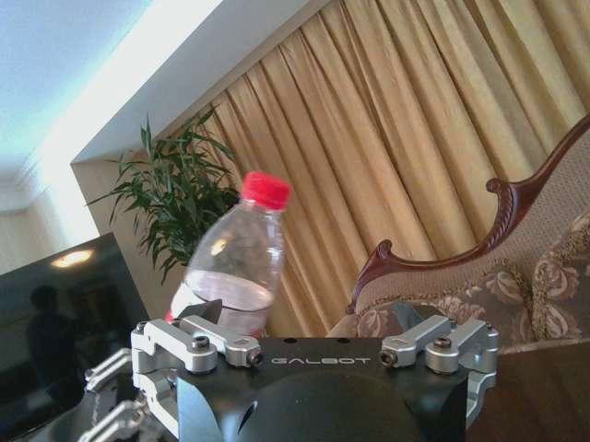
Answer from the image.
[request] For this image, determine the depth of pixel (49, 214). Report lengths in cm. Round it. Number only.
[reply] 278
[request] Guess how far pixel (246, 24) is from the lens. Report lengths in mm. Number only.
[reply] 2000
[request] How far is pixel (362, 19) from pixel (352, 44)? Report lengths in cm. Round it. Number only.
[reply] 15
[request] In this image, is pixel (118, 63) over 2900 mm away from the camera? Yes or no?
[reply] No.
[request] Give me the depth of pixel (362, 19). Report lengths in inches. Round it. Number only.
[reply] 85
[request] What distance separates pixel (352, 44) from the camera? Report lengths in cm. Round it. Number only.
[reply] 222
